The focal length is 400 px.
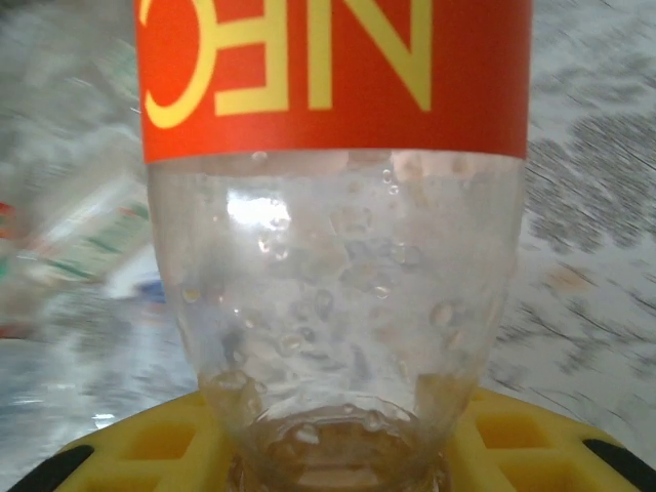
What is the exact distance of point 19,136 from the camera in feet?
1.414

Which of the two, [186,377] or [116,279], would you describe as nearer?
[186,377]

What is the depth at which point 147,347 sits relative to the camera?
252 millimetres

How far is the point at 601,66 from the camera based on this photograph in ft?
0.750

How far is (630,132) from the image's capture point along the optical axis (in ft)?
0.676

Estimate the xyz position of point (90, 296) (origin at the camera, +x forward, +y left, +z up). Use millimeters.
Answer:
(289, 175, -37)

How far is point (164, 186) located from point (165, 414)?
1.64 inches

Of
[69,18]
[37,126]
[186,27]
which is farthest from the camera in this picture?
[69,18]

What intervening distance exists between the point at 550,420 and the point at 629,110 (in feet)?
0.703

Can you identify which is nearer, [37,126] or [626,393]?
[626,393]

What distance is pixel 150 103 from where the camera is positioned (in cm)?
6.2

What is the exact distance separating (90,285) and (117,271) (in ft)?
0.081

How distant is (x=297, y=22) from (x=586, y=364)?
0.601 ft

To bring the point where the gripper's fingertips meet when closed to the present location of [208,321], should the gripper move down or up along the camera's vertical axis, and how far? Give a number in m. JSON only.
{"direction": "up", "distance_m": 0.024}

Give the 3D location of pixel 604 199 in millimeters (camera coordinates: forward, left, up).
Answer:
(197, -136, 23)

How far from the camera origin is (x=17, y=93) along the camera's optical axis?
47.8 centimetres

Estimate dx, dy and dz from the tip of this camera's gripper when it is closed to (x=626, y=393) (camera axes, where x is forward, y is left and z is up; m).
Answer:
(0.068, -0.119, -0.024)

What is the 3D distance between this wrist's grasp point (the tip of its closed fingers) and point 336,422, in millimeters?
38

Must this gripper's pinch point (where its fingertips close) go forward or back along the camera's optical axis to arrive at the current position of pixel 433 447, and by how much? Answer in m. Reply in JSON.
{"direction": "back", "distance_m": 0.032}

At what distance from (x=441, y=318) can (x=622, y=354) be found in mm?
155

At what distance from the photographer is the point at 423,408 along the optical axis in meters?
0.060

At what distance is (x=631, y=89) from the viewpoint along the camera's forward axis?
0.709ft

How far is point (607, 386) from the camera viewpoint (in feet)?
0.538

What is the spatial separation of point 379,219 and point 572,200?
186 millimetres

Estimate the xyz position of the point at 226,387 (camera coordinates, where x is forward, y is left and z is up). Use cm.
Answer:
(6.2, 1.6, -2.2)

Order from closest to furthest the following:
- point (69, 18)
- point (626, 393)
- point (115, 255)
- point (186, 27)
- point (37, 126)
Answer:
point (186, 27)
point (626, 393)
point (115, 255)
point (37, 126)
point (69, 18)

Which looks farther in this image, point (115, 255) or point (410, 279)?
point (115, 255)
